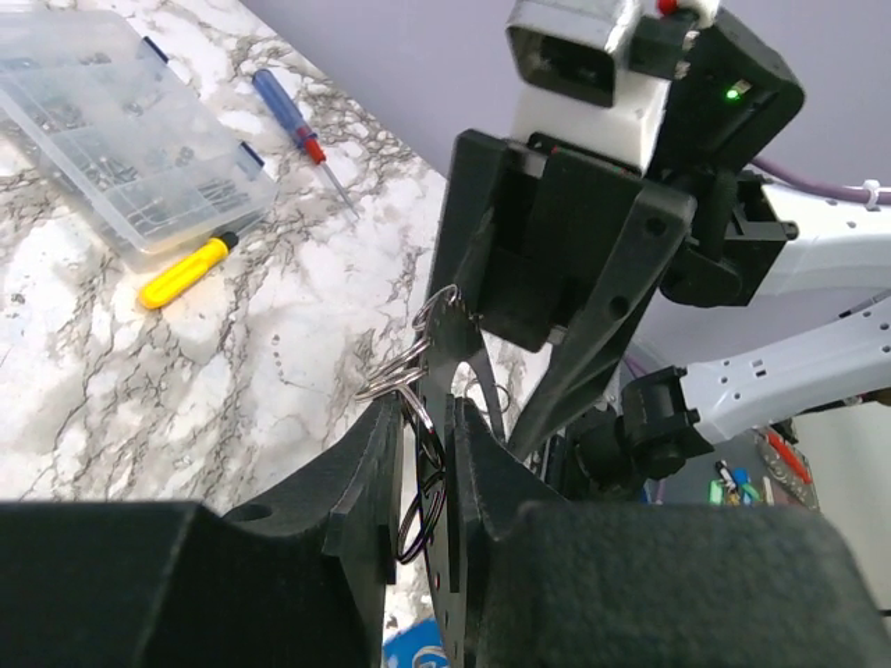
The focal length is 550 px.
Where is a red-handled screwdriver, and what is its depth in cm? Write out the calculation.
Location: (283, 107)
Edge pixels: (257, 71), (356, 209)
Apparent size = sqrt((356 - 257)^2 + (209 - 71)^2) = 170 px
Actual size: about 17.7 cm
Distance = focal length * actual size / apparent size = 550 * 17.7 / 170 = 57.3 cm
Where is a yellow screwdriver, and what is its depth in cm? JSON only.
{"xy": [187, 272], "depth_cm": 40.5}
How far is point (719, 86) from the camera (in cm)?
23.4
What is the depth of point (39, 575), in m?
0.03
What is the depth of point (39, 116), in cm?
37.1
